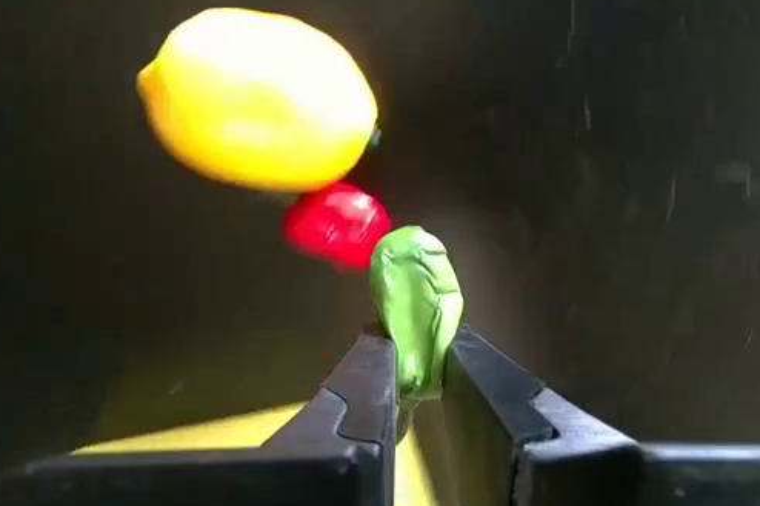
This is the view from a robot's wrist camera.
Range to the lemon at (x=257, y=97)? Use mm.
136
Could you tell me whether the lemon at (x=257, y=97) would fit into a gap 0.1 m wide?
yes
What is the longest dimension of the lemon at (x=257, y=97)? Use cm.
7.2
